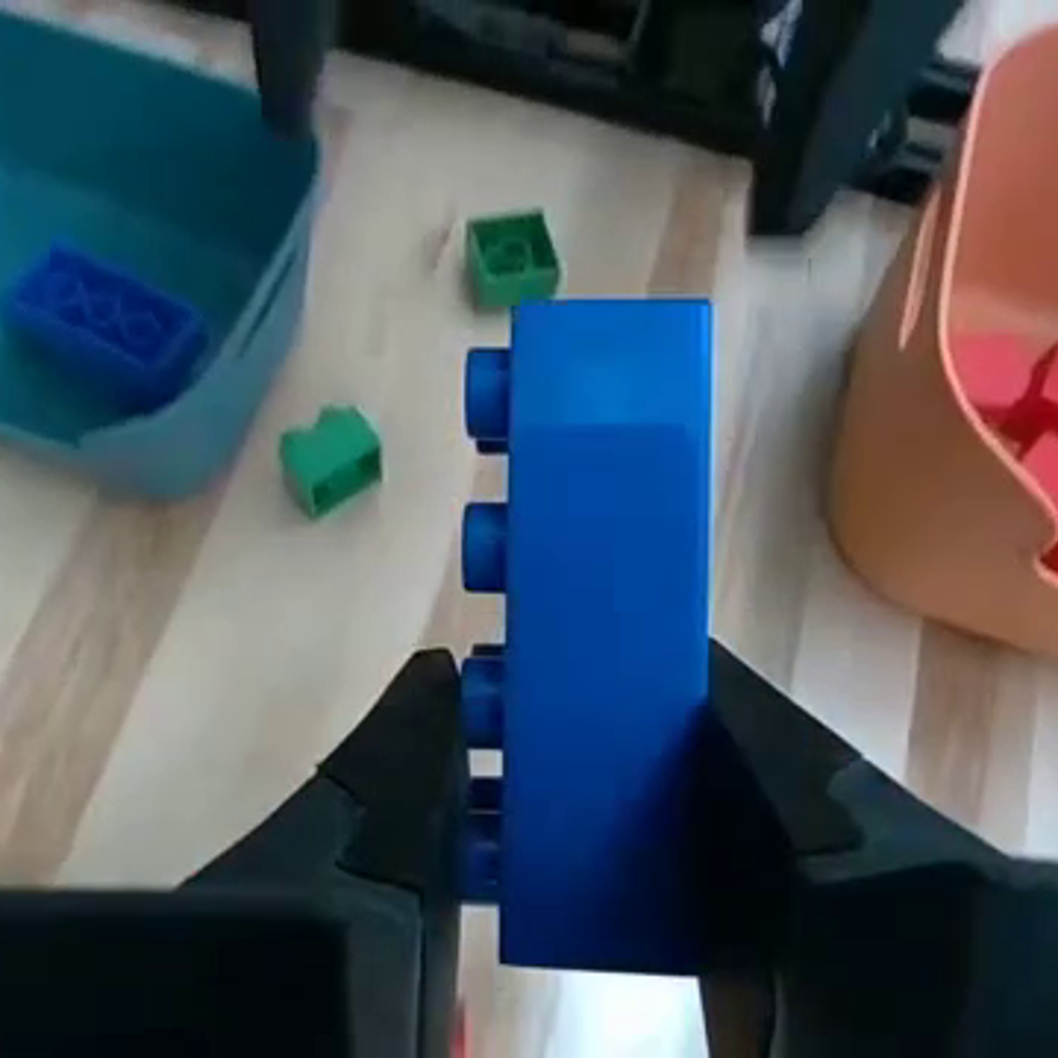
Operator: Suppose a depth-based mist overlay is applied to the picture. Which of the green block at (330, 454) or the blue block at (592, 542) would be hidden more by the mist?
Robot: The green block
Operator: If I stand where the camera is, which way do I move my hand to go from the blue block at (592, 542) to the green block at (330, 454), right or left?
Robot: Left
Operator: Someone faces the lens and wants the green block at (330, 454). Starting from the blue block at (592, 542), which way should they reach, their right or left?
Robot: Right
